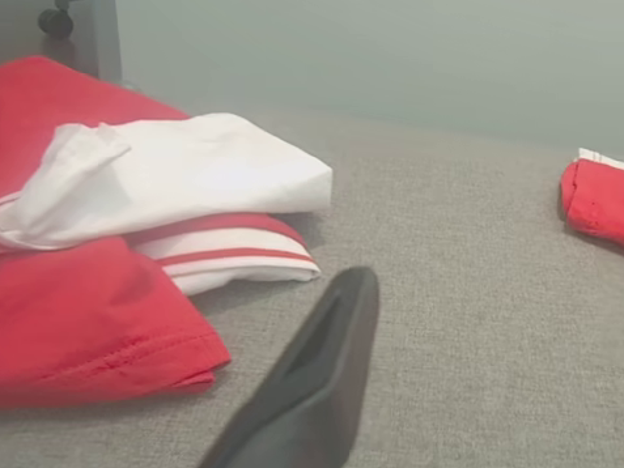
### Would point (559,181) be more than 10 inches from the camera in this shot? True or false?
True.

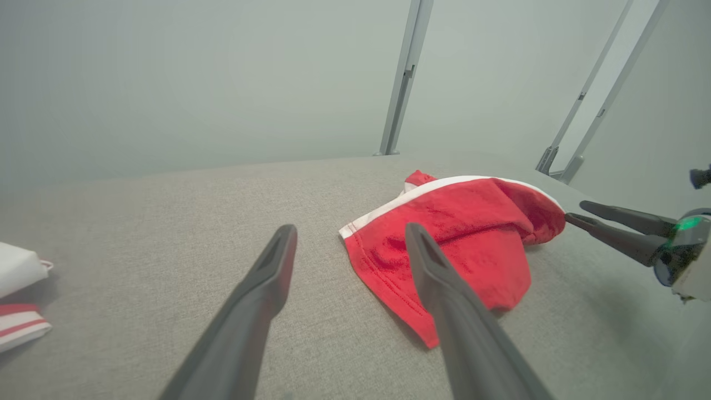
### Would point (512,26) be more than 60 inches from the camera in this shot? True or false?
False.

